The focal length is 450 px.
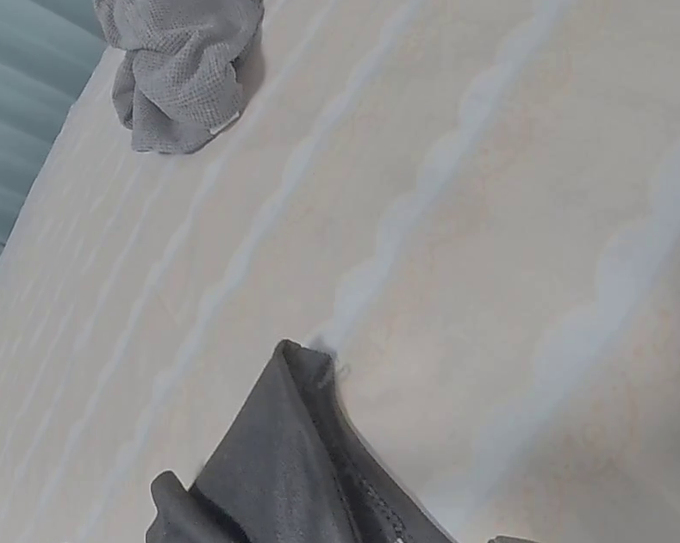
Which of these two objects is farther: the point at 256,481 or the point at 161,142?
the point at 161,142

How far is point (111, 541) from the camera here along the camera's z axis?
21.2 cm

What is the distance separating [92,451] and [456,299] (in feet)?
0.867

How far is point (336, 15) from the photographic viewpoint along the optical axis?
256 millimetres

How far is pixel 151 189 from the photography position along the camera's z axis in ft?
1.126

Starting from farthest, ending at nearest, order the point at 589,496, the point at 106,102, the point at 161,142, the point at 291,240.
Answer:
1. the point at 106,102
2. the point at 161,142
3. the point at 291,240
4. the point at 589,496

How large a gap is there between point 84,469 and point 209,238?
0.621 ft

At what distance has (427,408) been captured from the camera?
5.23 inches

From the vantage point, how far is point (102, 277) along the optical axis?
35.5 cm

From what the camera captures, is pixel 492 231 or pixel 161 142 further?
pixel 161 142

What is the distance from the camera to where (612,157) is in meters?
0.124

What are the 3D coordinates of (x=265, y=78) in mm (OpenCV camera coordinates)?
(-46, -127, 283)

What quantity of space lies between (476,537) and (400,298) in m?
0.080

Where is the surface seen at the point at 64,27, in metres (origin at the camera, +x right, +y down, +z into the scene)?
(-0.786, -0.759, 1.102)

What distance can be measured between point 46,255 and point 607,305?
0.669 meters

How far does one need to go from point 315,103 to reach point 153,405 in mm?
188

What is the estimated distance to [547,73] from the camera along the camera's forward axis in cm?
14.9

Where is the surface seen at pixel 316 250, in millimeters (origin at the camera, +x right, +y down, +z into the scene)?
(-10, -9, 190)

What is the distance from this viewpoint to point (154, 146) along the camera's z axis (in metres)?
0.316

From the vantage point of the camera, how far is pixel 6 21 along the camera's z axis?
0.999 m

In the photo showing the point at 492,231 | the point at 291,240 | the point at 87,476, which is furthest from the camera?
the point at 87,476

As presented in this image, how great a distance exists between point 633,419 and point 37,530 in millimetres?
421

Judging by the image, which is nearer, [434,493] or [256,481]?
[434,493]
